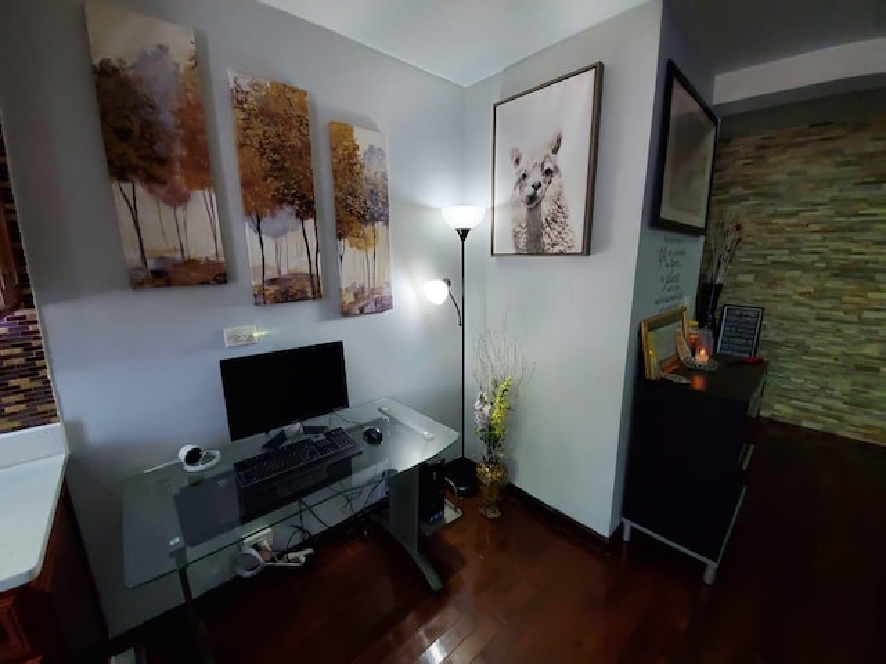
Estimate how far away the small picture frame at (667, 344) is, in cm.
189.7
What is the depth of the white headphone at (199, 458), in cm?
141.2
